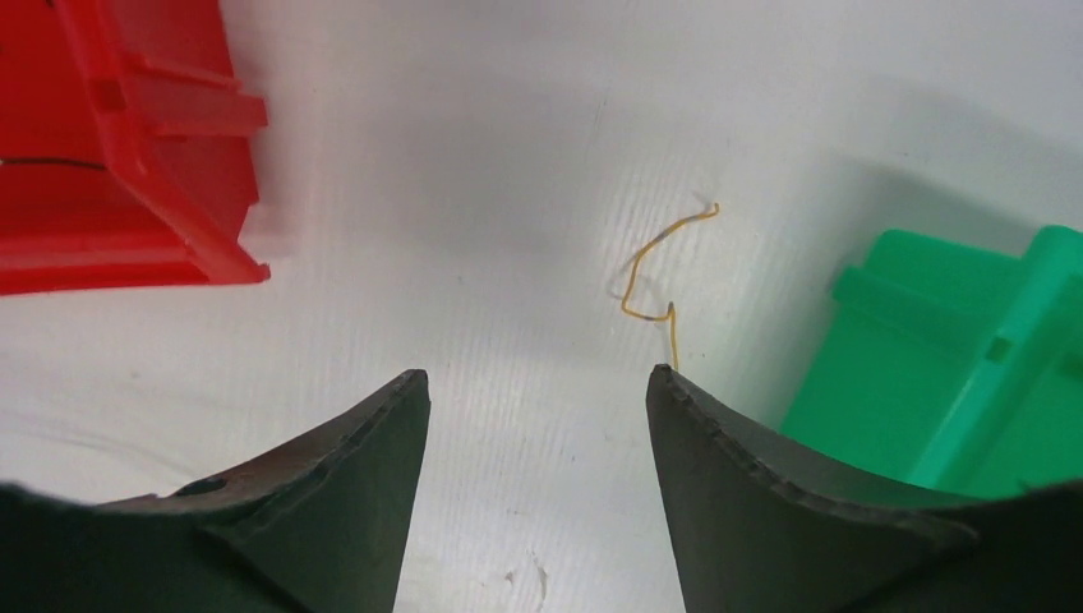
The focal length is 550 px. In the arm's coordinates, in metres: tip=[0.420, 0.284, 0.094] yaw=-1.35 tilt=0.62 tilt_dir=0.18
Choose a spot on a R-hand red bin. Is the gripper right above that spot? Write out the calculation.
R-hand red bin: at (129, 118)
Going straight down, the gripper lands at: (534, 305)
Error right in the image ~ -0.094 m
Error up in the image ~ 0.067 m
Image right, in the arm's axes = (cos(yaw), sin(yaw)) = (cos(-1.35), sin(-1.35)) = (0.219, -0.976)
Image up, in the arm's axes = (-sin(yaw), cos(yaw)) = (0.976, 0.219)
Move = error right * image right + error up * image up = -0.094 * (0.219, -0.976) + 0.067 * (0.976, 0.219) = (0.045, 0.106) m
New position = tip + move = (0.420, 0.284) + (0.045, 0.106) = (0.465, 0.390) m
Distance to move = sqrt(0.045**2 + 0.106**2) = 0.115 m
Lined up (within 0.02 m)? 0.115 >= 0.02, so no
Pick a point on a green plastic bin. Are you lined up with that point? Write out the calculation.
Green plastic bin: at (938, 401)
Going straight down, the gripper lands at: (534, 305)
Error right in the image ~ 0.122 m
Error up in the image ~ -0.014 m
Image right, in the arm's axes = (cos(yaw), sin(yaw)) = (cos(-1.35), sin(-1.35)) = (0.219, -0.976)
Image up, in the arm's axes = (-sin(yaw), cos(yaw)) = (0.976, 0.219)
Move = error right * image right + error up * image up = 0.122 * (0.219, -0.976) + (-0.014) * (0.976, 0.219) = (0.013, -0.122) m
New position = tip + move = (0.420, 0.284) + (0.013, -0.122) = (0.433, 0.162) m
Distance to move = sqrt(0.013**2 + (-0.122)**2) = 0.123 m
Lined up (within 0.02 m)? 0.123 >= 0.02, so no
